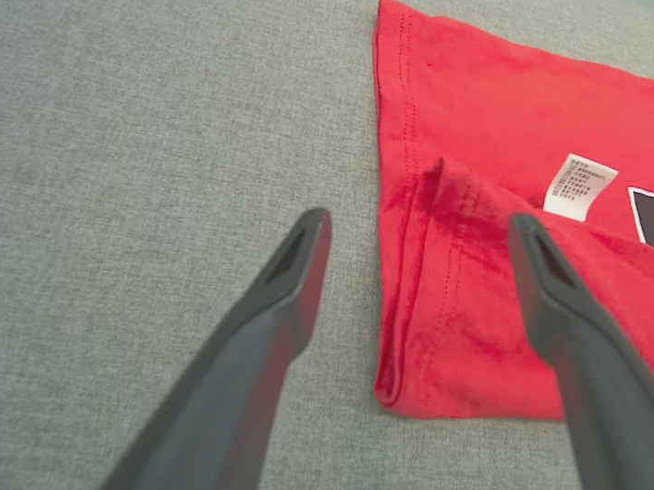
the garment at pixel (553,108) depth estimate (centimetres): 23.7
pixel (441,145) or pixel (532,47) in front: pixel (441,145)
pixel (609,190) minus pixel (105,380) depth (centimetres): 5.7
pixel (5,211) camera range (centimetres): 17.4
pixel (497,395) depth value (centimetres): 16.8
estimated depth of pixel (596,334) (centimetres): 6.8
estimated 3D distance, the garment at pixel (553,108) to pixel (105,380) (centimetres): 24.7
